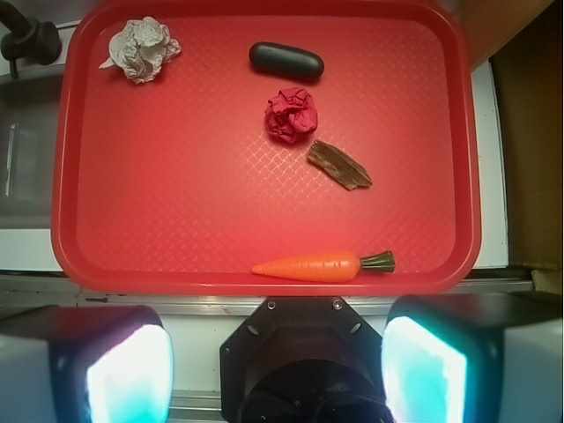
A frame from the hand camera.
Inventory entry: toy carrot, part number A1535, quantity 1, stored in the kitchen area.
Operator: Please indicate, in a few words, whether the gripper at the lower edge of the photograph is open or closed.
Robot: The gripper is open.
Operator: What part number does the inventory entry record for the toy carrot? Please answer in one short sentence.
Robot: The recorded part number is A1535.
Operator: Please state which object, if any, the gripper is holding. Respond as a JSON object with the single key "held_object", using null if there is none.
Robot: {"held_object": null}
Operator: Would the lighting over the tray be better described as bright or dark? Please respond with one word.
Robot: Bright
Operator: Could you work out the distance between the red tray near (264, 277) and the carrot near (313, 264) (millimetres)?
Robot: 48
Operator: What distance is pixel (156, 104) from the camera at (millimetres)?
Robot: 296
